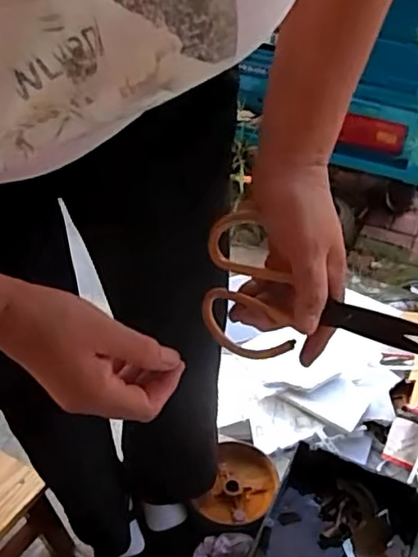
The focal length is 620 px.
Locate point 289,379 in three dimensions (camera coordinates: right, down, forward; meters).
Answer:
(0.163, 0.207, 1.231)

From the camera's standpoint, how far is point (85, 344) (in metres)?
0.416

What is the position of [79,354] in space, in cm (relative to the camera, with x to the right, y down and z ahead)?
(-8.7, 5.2, 41.2)

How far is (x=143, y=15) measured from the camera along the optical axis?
26.6 centimetres

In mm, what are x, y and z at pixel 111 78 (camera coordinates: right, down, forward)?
(-43, -85, 290)

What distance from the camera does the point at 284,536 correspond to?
1017 millimetres

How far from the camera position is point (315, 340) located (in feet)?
1.600

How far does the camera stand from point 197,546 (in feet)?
3.271

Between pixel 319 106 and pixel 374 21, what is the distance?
2.36 inches

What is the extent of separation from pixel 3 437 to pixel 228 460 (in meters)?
0.466

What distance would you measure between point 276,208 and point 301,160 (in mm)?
35

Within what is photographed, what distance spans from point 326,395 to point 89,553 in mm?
548

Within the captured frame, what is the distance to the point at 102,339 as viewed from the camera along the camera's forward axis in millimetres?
420

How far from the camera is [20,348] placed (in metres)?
0.417

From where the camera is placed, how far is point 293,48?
1.389 feet

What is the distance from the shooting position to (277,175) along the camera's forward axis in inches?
17.38

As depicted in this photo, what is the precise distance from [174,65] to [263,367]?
38.24 inches
